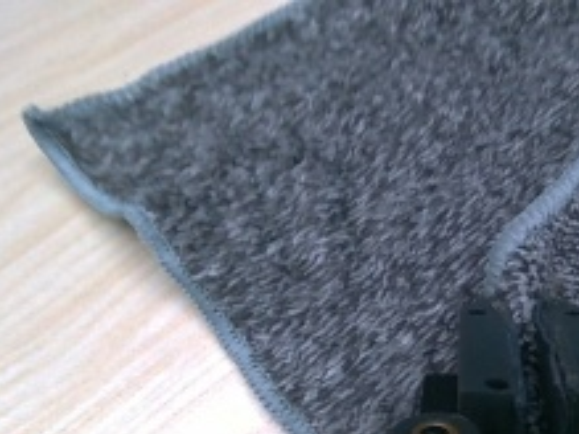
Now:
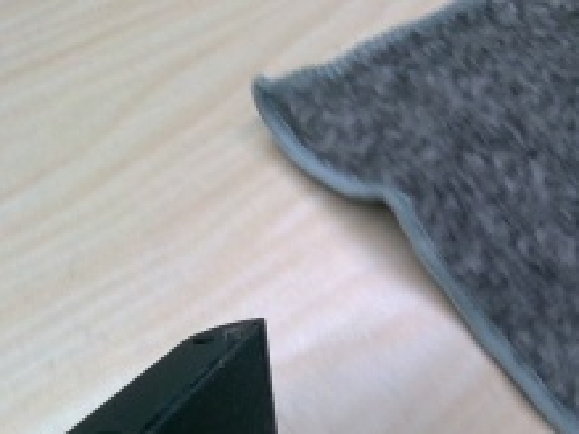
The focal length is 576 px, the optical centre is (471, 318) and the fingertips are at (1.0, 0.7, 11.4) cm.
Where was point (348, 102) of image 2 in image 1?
[128, 126]
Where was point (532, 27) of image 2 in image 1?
[331, 40]
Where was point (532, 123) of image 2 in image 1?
[306, 129]
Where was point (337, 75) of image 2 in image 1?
[126, 101]
